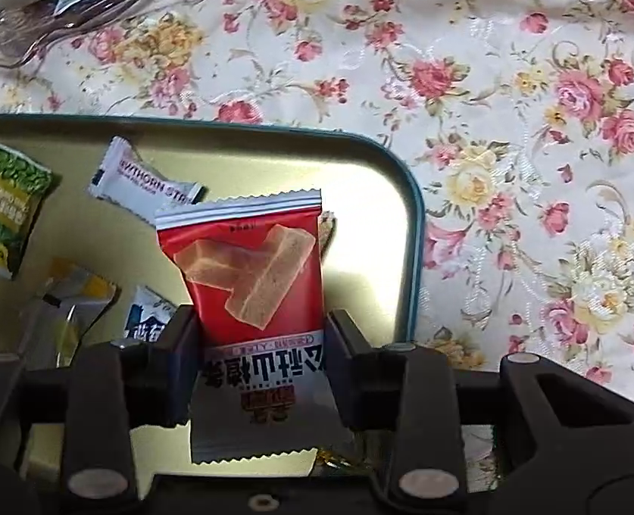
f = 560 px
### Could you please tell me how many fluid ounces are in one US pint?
There are 16 US fluid ounces in one US pint.

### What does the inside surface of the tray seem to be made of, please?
Shiny metal

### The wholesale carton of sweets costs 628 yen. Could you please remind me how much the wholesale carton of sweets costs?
The wholesale carton of sweets costs 628 yen.

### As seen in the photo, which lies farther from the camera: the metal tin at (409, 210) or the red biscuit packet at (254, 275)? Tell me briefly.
That would be the metal tin.

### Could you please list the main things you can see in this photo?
I can see a gripper holding a snack packet, several other small wrapped snacks, a tray or tin, and a floral tablecloth.

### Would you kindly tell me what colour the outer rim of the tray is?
Dark teal

